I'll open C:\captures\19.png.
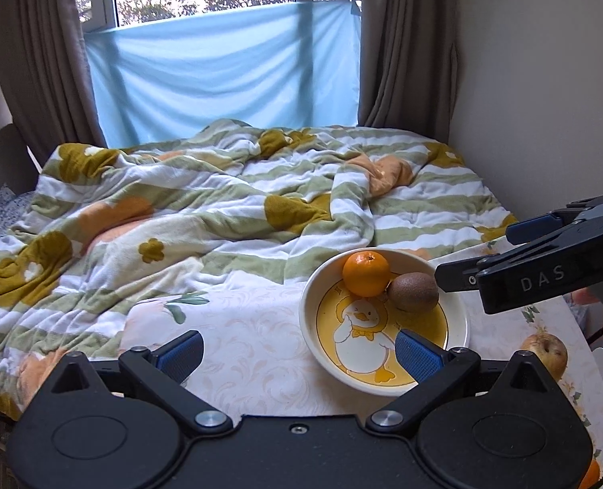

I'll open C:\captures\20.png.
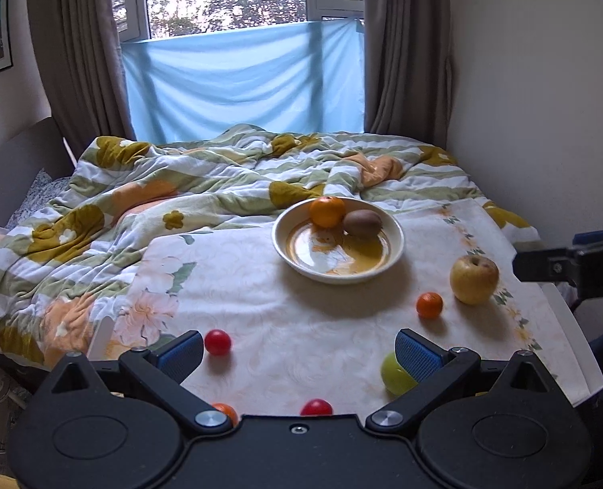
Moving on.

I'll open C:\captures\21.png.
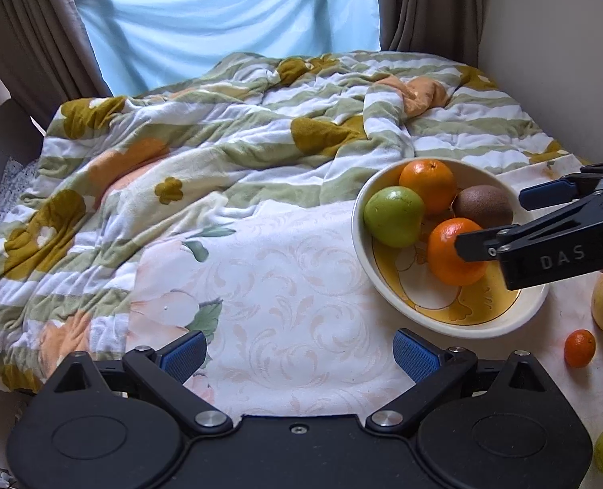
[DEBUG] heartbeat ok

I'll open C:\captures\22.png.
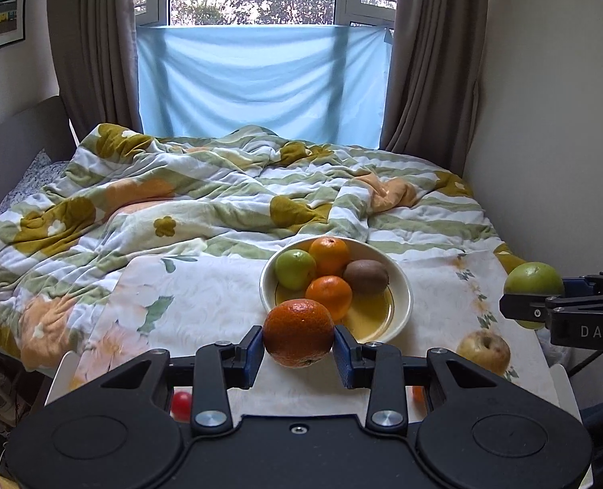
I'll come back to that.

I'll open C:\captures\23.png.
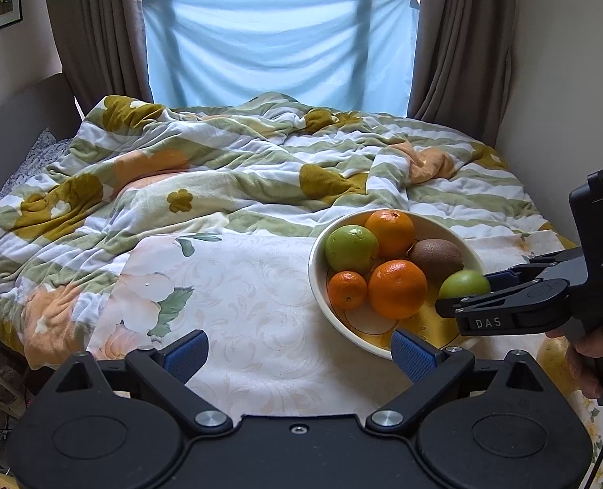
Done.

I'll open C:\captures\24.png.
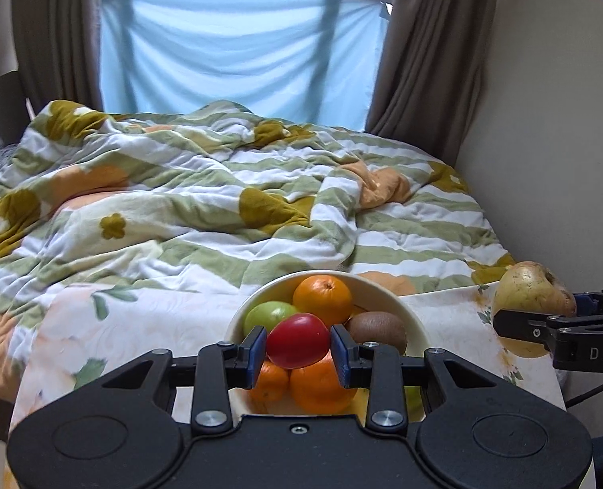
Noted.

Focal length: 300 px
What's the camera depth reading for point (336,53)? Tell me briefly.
It's about 113.1 cm away.

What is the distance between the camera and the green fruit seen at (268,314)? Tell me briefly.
The depth is 23.8 cm.

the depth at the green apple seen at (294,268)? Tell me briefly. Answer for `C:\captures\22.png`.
Estimated at 36.9 cm.

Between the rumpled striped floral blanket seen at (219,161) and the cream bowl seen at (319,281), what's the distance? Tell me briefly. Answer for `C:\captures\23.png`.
approx 64.3 cm

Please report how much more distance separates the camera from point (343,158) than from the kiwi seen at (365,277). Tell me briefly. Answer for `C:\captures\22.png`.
77.8 cm, approximately.

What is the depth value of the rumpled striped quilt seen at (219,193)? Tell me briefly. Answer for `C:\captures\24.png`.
65.4 cm, roughly.

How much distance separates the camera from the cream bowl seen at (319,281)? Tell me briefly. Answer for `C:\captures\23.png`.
Its depth is about 27.2 cm.

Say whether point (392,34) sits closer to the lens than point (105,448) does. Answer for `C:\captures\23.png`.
no

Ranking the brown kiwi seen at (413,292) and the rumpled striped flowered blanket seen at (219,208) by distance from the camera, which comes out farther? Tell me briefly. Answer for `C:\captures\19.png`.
The rumpled striped flowered blanket is deeper.

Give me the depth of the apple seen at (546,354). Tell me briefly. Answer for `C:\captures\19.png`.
Its depth is about 22.7 cm.

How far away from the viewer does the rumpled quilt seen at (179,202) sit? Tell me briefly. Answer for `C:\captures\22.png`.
Maybe 78.9 cm.

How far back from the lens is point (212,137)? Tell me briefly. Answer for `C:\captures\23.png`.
Looks like 80.7 cm.

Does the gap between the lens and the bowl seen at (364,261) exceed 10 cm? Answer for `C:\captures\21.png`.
yes

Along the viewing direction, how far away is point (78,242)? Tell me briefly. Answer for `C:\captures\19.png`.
About 67.7 cm from the camera.

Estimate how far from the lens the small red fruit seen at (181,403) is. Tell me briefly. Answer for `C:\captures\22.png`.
It's about 24.1 cm away.

